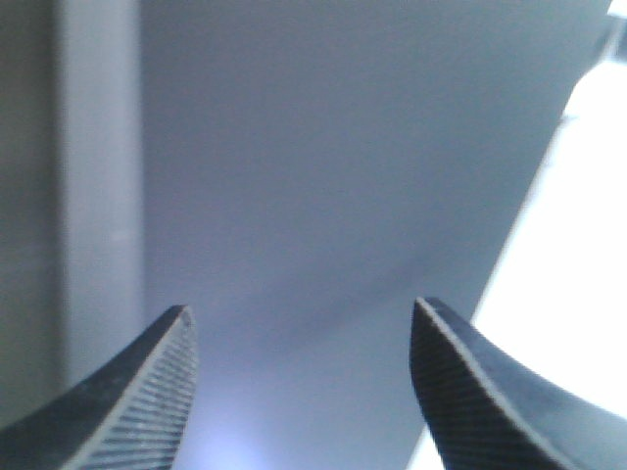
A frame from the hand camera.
Would you say the spot at x=151, y=326 or the spot at x=343, y=301 is farther from the camera? Answer: spot at x=343, y=301
Please report the distance between the lens and the spot at x=450, y=295. I need it in cm. Leave out the unit. Answer: 44.4
Guess how far the spot at x=335, y=165 is from the lens. I need it in cm. Leave out the unit. Answer: 34.5
From this vantage point, how far off is the spot at x=445, y=338, in cm? Leave out the unit. Answer: 9.7
Looking at this photo, what's the depth of the spot at x=457, y=251, in cm? Leave out the unit. Answer: 43.6
Let me know the depth of the spot at x=311, y=161. I need it in cm. Leave out the unit. Answer: 33.7
